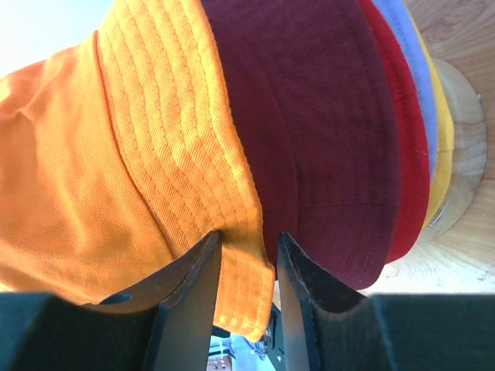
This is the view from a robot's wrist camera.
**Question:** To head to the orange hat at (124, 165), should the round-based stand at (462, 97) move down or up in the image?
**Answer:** down

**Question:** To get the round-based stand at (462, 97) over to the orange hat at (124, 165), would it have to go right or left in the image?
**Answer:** left

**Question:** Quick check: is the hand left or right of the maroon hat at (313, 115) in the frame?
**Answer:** left

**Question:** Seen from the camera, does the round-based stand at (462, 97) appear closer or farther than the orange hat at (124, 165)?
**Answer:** farther

